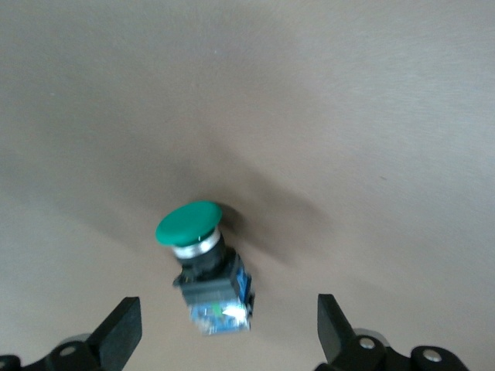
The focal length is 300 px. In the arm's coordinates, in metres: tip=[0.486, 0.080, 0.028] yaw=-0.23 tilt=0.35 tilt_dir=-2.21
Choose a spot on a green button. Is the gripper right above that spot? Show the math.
Green button: at (203, 267)
Spot straight below the gripper: (235, 283)
Offset right in the image ≈ -0.019 m
Offset up in the image ≈ 0.012 m
Image right, in the arm's axes = (cos(yaw), sin(yaw)) = (cos(-0.23), sin(-0.23)) = (0.974, -0.228)
Image up, in the arm's axes = (-sin(yaw), cos(yaw)) = (0.228, 0.974)
Move = offset right × image right + offset up × image up = -0.019 × (0.974, -0.228) + 0.012 × (0.228, 0.974) = (-0.016, 0.016) m
Goal = tip + move = (0.486, 0.080) + (-0.016, 0.016) = (0.470, 0.096) m
Distance to move = √((-0.016)² + 0.016²) = 0.023 m
Lined up (within 0.02 m)? 0.023 ≥ 0.02, so no
